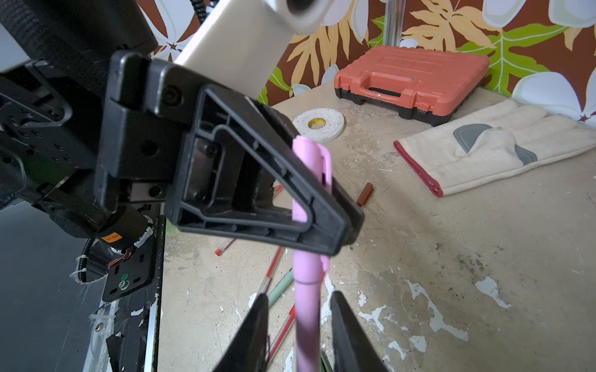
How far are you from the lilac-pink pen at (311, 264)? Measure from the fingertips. I'd put it at 0.023 metres.
